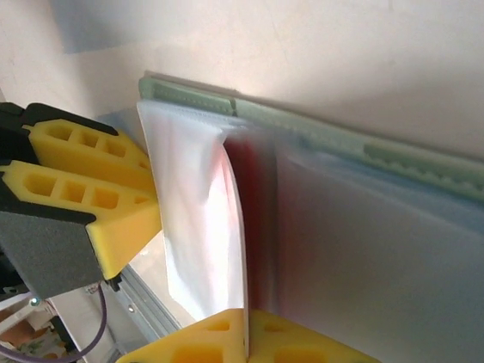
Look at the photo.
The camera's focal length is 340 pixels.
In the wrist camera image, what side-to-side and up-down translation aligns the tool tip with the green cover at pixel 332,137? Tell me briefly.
0.7 inches right and 2.0 inches up, then it's aligned.
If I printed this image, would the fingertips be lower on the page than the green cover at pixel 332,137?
Yes.
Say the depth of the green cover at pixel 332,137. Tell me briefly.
About 3.1 inches from the camera.
